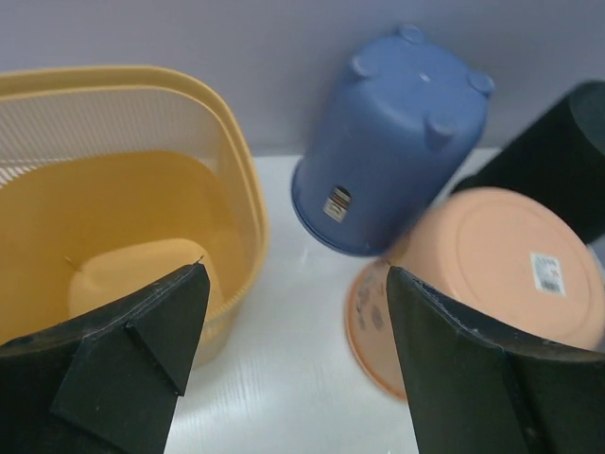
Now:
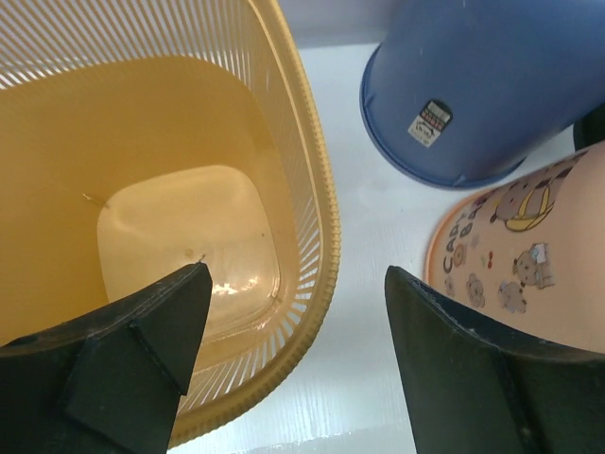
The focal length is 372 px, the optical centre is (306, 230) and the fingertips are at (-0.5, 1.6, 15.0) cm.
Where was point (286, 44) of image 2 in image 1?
[240, 139]
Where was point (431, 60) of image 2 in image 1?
[333, 160]
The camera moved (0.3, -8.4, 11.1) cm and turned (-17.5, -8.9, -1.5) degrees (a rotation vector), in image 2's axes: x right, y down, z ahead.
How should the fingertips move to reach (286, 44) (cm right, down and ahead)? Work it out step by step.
Same point in image 1: (240, 139)
Lens distortion: small
Without the rotation = (240, 139) rotated by (17.5, 8.9, 1.5) degrees = (298, 6)
Parallax in y = 6 - 44 = -38 px
Pixels from centre = 6 - 230 = -224 px
Depth = (focal length * move down - pixels from centre * move ahead) / parallax = (372 * (-8.4) - (-224) * 11.1) / (-38) = (-3124.8 - (-2486.4)) / (-38) = -638.4 / (-38) = 16.8 cm
Right of the camera = (x - centre x) * depth / focal length = (286 - 306) * 16.8 / 372 = -0.9 cm
Down from the camera = (y - centre y) * depth / focal length = (44 - 230) * 16.8 / 372 = -8.4 cm
From the fingertips = (right, down, depth) - fingertips = (-0.9, -8.4, 16.8) - (-0.5, 1.6, 15.0) = (-0.4, -10.0, 1.8) cm
Would closing now pinch that exact spot? no
